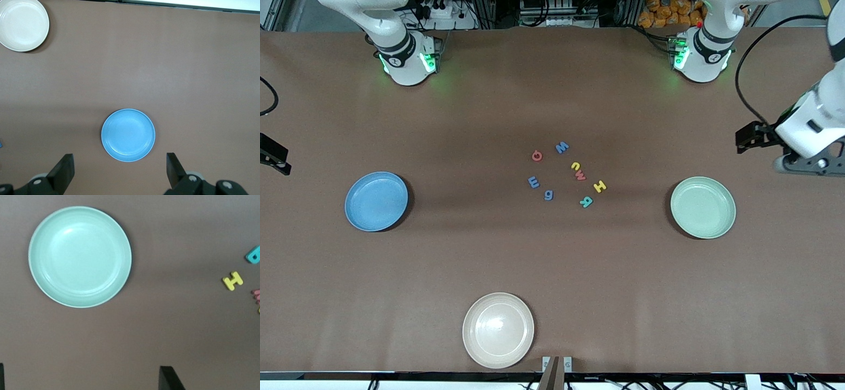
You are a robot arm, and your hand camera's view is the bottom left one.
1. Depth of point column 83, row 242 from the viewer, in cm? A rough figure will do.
51 cm.
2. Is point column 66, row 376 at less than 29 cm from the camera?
No.
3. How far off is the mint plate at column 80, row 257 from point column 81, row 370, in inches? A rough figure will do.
11 in.
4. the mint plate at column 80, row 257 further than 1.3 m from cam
No.
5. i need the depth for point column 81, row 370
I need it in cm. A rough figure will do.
61 cm.
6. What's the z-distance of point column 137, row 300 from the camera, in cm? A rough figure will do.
57 cm.
